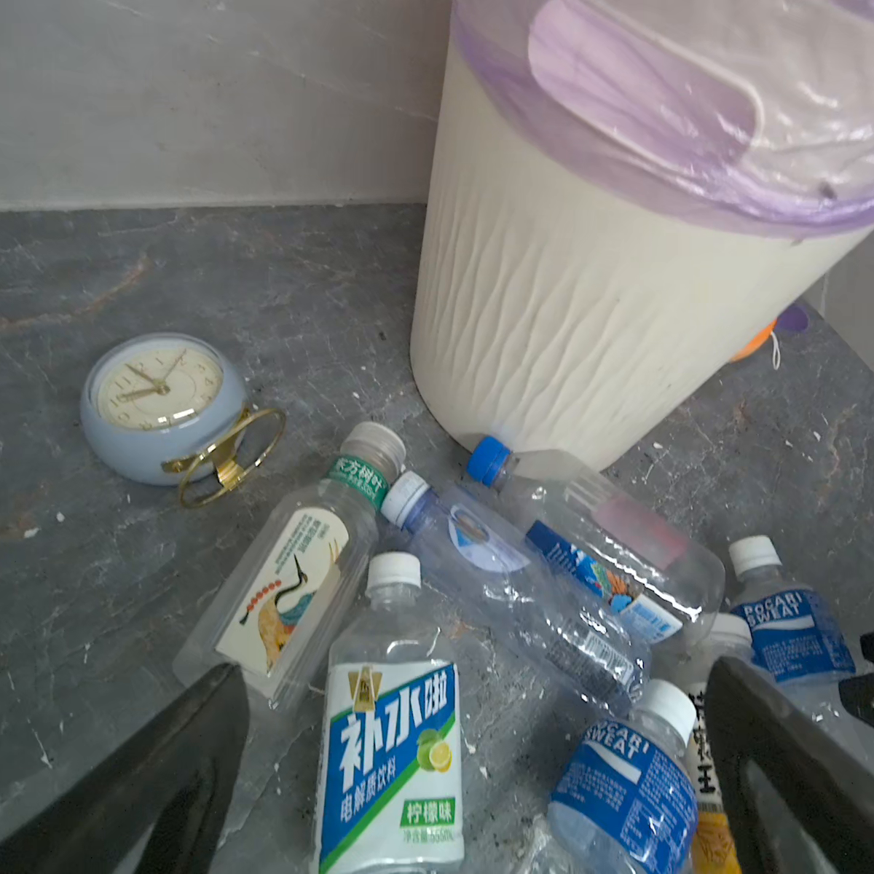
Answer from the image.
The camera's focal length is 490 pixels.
Starting at the green-white labelled bottle at (393, 756) in the picture, which horizontal direction leads toward the alarm clock at (160, 408), left or right?

left

Would shifting the green-white labelled bottle at (393, 756) a little to the left in the picture bring it closer to the alarm clock at (160, 408) there?

yes

Discarding the one that sits higher in the picture, which of the green-white labelled bottle at (393, 756) or the alarm clock at (160, 408) is kept?

the green-white labelled bottle

